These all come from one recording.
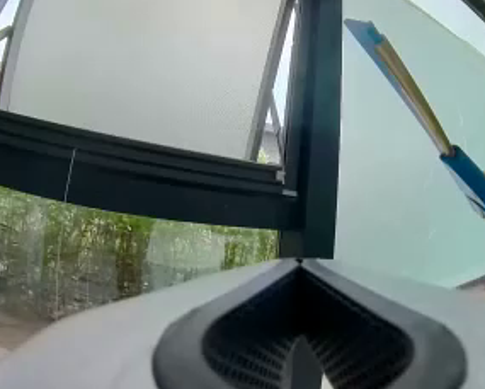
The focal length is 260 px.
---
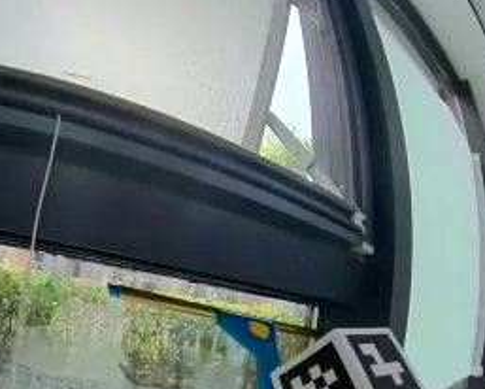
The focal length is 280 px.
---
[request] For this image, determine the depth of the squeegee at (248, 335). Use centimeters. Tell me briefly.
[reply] 29.7 cm, roughly.
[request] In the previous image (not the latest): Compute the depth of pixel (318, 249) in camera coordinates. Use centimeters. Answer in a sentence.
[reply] That's 51.4 cm.
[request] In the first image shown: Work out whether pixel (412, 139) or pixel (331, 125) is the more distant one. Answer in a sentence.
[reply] That would be pixel (412, 139).
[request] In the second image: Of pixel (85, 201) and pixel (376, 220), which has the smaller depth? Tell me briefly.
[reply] Going with pixel (85, 201).
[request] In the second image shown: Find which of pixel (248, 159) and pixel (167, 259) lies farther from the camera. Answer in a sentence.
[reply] Pixel (248, 159) is more distant.
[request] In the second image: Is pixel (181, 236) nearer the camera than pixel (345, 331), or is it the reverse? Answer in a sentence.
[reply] That's pixel (345, 331).
